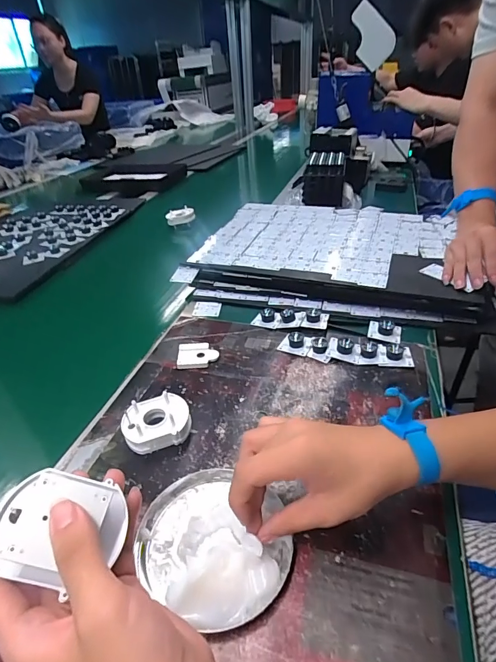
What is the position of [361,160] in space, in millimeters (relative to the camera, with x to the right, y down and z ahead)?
(349, -523, 1191)

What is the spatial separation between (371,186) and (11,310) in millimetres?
1066

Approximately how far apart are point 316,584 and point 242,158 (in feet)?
5.849

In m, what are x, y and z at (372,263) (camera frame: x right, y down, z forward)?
(0.209, -0.113, 0.649)

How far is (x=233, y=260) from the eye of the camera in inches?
27.03

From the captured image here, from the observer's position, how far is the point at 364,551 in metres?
0.319

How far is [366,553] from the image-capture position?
0.318 metres

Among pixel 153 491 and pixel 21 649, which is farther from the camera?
pixel 153 491

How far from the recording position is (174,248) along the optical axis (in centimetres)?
98.4

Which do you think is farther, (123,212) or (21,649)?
(123,212)

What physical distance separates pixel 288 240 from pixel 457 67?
1.251m

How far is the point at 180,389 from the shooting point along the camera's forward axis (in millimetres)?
486

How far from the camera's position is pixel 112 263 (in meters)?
0.941

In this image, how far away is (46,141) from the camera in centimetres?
194.3

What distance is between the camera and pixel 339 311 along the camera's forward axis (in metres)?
0.605

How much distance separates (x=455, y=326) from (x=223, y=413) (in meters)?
0.371

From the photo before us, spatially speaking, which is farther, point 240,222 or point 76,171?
point 76,171

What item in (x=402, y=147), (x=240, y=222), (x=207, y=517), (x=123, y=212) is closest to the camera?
(x=207, y=517)

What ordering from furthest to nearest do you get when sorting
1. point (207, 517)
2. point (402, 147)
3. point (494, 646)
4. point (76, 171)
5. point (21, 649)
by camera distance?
1. point (76, 171)
2. point (402, 147)
3. point (494, 646)
4. point (207, 517)
5. point (21, 649)

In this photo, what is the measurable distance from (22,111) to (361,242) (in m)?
2.222

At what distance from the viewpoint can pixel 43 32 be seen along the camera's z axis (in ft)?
7.156

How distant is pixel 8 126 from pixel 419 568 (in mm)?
2689

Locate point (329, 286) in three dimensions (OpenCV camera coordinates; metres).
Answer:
(0.129, -0.071, 0.611)
